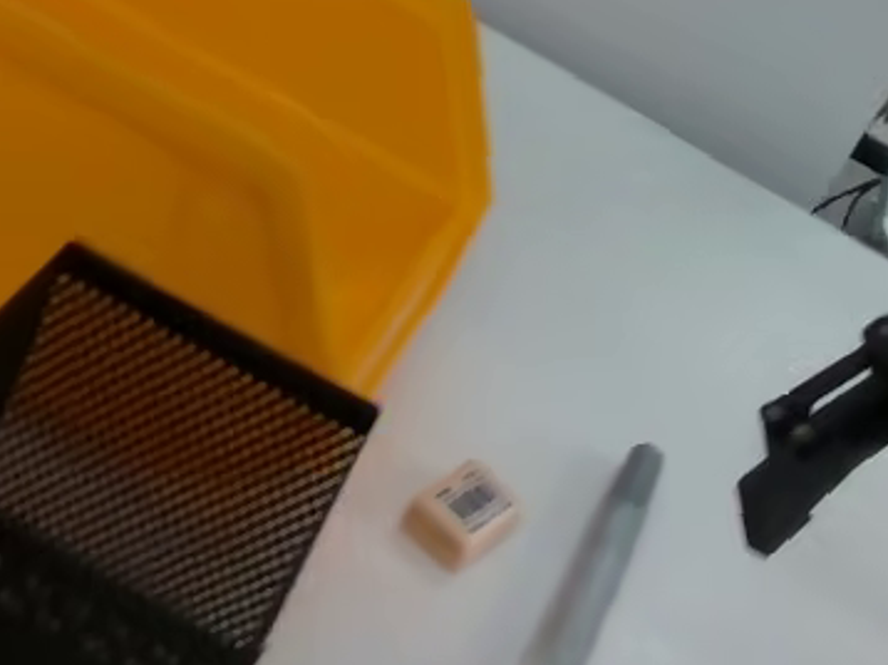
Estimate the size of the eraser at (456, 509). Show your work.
Real span ≈ 2.4 cm
Opposite edges: (433, 484), (490, 546)
Span in pixels = sqrt((490 - 433)^2 + (546 - 484)^2) = 84 px
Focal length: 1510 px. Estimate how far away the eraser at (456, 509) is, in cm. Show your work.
Depth = focal length * real span / span in pixels = 1510 * 2.4 / 84 = 43.1 cm
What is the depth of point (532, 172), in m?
0.656
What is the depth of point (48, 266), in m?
0.297
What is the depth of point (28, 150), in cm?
37.3
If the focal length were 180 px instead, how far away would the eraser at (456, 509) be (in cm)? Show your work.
Depth = focal length * real span / span in pixels = 180 * 2.4 / 84 = 5.1 cm
